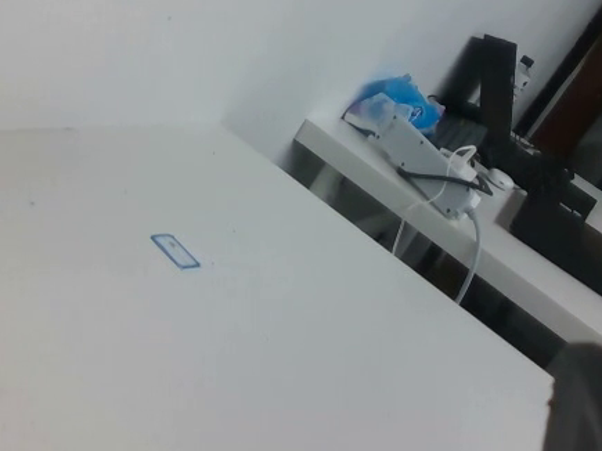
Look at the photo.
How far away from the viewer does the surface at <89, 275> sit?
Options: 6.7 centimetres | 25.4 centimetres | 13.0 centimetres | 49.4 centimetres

49.4 centimetres

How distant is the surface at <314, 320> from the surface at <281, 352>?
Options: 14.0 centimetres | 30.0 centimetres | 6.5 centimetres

6.5 centimetres

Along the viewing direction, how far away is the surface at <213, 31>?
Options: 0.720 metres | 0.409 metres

0.720 metres

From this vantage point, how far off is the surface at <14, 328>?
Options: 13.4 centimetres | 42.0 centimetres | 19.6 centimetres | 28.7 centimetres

42.0 centimetres

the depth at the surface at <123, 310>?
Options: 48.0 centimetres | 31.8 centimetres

48.0 centimetres

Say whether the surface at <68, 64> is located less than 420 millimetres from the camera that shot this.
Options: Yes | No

No

